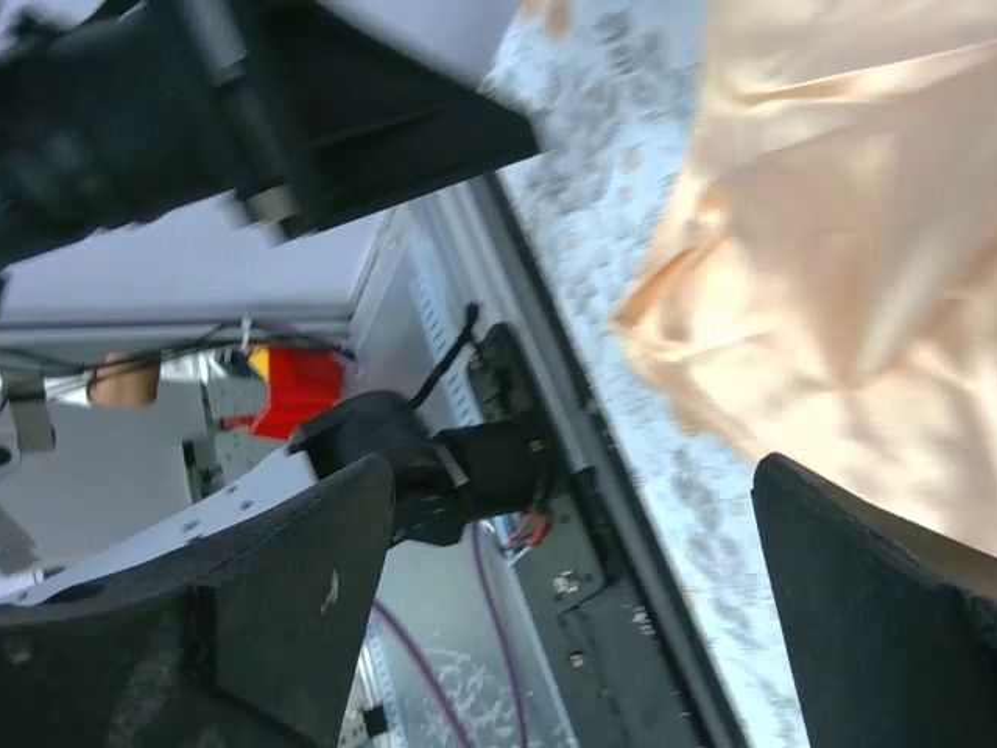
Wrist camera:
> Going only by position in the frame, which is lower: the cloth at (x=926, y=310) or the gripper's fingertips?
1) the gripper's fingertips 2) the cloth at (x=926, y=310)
1)
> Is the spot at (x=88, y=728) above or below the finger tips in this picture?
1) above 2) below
2)
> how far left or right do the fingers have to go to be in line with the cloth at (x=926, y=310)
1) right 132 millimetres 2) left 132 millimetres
1)
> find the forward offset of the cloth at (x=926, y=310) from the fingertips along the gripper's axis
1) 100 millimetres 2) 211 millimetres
1)
